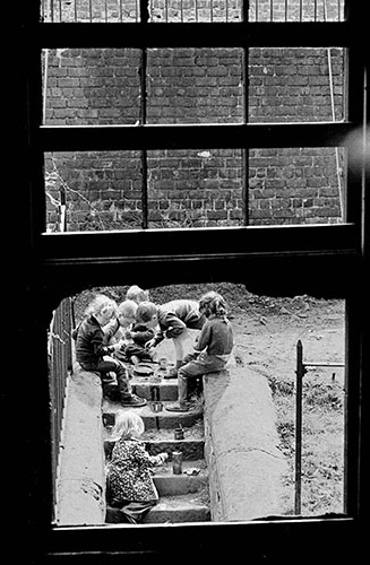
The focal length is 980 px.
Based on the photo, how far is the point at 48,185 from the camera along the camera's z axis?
21.3ft

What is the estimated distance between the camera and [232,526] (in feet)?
12.5

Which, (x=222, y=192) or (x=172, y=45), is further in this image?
(x=222, y=192)

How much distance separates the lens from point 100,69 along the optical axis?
462 centimetres

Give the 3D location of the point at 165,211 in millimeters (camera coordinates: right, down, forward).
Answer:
(-117, -432, 5993)

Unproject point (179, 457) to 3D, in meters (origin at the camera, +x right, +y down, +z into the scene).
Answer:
(-0.05, 1.50, 8.37)

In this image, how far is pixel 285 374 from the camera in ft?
35.5

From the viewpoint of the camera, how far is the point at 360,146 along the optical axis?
3.72 meters

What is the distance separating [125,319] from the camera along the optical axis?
34.3ft

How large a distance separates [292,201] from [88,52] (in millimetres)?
1334

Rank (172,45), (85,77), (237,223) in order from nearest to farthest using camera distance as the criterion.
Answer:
(172,45) < (85,77) < (237,223)

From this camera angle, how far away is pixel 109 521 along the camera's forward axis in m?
7.19

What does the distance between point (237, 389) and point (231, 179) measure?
3971 mm

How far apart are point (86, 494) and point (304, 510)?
6.54ft

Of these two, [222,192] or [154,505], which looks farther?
[154,505]

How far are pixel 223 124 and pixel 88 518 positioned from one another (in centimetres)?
321

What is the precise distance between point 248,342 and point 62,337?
13.4ft

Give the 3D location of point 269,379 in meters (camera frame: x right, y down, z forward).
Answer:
(0.92, 1.05, 10.59)

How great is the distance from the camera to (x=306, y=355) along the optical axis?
36.0ft

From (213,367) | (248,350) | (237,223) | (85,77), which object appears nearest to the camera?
(85,77)

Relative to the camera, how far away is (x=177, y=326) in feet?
33.2

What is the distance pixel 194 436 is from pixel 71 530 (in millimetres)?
5230

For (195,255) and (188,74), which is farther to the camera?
(188,74)
